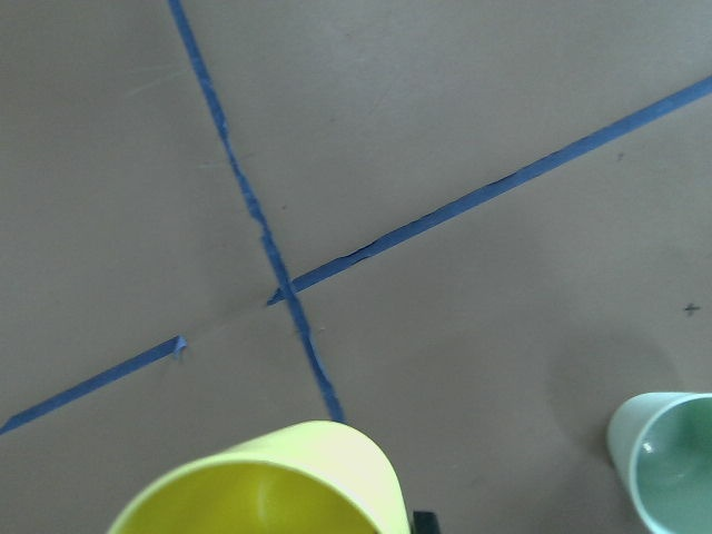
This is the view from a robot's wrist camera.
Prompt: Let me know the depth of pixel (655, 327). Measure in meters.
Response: 0.323 m

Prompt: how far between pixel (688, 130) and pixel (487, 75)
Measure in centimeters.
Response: 13.4 cm

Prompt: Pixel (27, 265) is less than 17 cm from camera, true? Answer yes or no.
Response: no

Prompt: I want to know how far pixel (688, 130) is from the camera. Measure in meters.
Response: 0.330 m

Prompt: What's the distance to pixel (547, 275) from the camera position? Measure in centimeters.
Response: 33.9 cm

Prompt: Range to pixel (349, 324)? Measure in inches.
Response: 14.3 in

